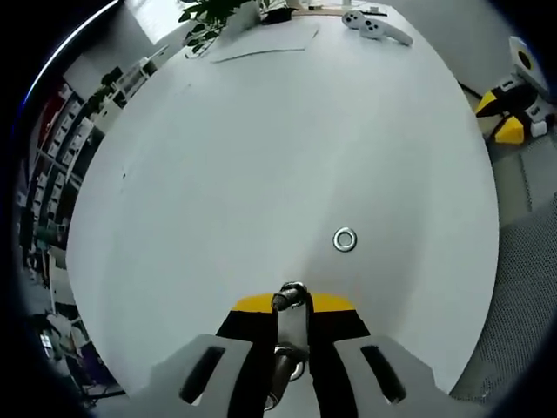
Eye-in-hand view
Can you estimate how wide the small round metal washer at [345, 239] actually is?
20 mm
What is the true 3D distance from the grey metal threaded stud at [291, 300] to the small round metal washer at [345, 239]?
64 mm
